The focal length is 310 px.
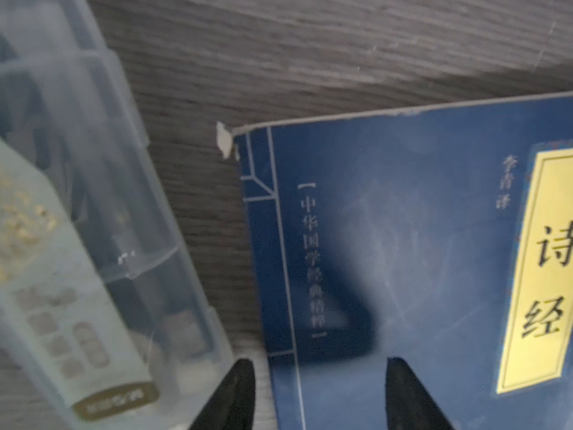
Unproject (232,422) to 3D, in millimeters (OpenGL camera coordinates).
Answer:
(-12, -46, -75)

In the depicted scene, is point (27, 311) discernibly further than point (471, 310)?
No

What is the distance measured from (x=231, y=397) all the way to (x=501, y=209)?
9.2cm

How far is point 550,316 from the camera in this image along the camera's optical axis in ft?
0.35

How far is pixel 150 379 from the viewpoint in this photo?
0.09 metres

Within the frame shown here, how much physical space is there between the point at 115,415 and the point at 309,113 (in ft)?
0.32

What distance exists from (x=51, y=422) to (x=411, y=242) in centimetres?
12.8

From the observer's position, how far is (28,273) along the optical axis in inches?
2.90

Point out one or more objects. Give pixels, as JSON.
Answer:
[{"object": "clear plastic box", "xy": [58, 180]}]

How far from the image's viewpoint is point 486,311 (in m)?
0.10

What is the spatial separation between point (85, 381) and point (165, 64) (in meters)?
0.08

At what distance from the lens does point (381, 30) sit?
0.258 ft

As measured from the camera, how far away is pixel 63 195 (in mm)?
70

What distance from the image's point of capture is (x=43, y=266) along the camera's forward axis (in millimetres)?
74

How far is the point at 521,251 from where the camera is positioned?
0.10m

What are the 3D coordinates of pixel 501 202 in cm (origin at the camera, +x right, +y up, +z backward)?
(6.7, 0.4, -8.9)
